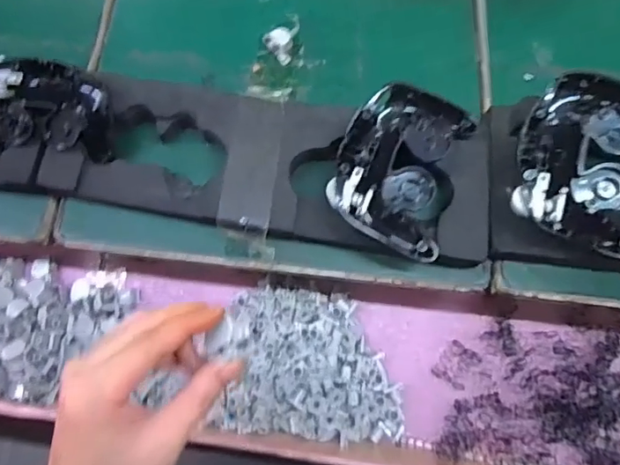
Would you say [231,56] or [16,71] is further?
[231,56]

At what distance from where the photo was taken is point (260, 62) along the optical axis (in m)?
0.52

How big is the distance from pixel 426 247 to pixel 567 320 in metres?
0.21

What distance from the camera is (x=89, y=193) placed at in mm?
443

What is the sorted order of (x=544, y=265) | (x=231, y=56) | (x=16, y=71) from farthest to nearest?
1. (x=231, y=56)
2. (x=544, y=265)
3. (x=16, y=71)

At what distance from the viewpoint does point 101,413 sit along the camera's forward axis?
277 millimetres

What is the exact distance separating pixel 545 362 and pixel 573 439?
0.07 m

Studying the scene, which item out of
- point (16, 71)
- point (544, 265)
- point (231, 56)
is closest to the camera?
point (16, 71)

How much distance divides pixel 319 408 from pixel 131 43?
406 mm

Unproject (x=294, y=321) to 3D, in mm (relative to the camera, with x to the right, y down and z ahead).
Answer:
(-19, 85, 521)

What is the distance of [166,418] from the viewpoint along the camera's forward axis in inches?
11.67

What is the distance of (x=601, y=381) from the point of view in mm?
538

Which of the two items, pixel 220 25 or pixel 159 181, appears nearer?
pixel 159 181

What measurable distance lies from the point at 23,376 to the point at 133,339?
10.39 inches

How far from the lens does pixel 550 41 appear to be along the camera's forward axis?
1.951ft

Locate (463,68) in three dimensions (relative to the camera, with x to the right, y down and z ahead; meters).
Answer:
(0.155, -0.171, 0.538)

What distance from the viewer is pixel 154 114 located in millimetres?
469

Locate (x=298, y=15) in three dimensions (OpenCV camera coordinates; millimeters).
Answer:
(-14, -238, 537)

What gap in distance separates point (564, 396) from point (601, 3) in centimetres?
40.4

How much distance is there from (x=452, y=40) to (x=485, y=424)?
0.38m

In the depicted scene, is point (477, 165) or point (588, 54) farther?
point (588, 54)

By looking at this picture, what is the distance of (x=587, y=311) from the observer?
0.56m

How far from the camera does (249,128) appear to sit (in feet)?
1.50
